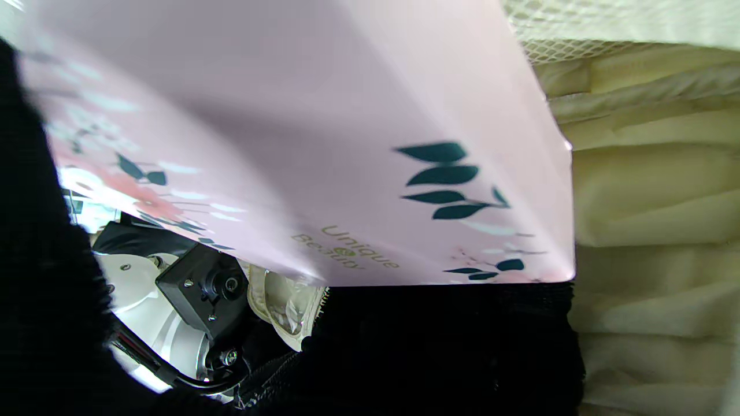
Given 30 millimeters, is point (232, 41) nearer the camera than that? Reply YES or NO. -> NO
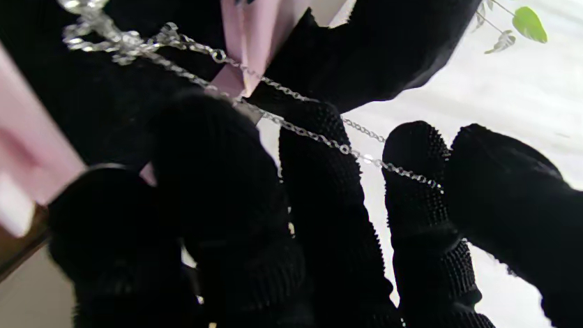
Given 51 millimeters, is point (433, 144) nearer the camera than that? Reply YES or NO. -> NO
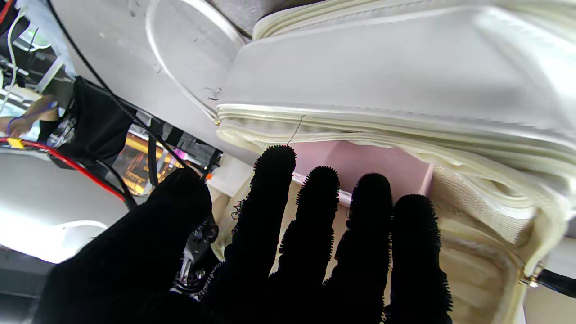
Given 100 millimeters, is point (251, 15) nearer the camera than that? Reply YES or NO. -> NO
